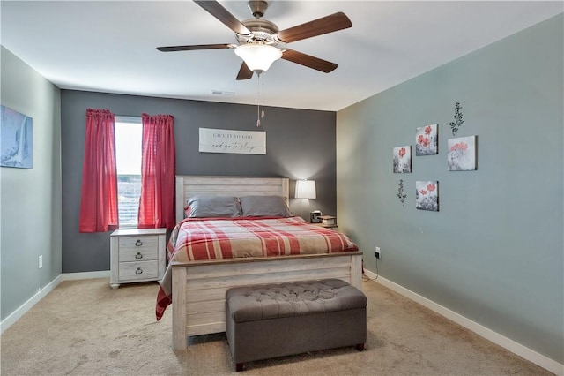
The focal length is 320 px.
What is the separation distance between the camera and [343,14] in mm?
1682

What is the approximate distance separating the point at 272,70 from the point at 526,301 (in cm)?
293

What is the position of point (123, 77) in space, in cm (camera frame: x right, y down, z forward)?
(-175, -122, 353)

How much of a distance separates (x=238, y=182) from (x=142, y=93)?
1.73 metres

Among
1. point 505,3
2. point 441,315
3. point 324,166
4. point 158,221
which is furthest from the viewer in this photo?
point 324,166

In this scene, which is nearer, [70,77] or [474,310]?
[474,310]

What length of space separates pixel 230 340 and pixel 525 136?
2634 mm

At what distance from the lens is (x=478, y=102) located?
2.73 metres

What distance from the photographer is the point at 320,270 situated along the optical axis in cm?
274

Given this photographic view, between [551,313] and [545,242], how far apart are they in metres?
0.49

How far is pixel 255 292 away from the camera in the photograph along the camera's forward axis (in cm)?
238

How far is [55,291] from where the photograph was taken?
3623 mm

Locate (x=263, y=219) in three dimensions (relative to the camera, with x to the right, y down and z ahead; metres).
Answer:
(-0.24, 0.40, 4.07)

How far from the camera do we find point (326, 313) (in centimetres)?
226

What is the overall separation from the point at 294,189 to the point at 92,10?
11.3 feet

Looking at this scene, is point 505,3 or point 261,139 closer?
point 505,3

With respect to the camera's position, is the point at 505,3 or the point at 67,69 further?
the point at 67,69

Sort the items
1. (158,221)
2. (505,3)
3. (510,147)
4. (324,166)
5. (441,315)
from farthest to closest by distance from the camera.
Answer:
(324,166), (158,221), (441,315), (510,147), (505,3)

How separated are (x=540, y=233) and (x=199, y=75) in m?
3.34

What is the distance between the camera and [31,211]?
3.26 meters

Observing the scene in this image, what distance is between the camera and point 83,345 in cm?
244

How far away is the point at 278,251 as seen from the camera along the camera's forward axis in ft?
8.61

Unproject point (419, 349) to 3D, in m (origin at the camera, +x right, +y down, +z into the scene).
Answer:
(1.04, 1.22, 2.40)
